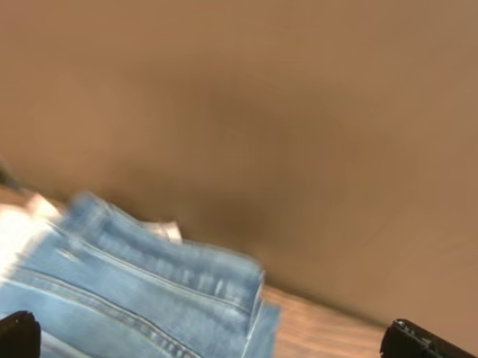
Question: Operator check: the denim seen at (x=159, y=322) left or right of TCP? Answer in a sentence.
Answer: I'm going with left.

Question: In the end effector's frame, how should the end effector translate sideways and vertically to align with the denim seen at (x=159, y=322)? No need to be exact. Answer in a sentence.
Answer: It's 2 inches left and 5 inches down in the gripper's frame.

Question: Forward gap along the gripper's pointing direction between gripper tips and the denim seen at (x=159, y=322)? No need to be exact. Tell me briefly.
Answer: About 5 inches along the axis.

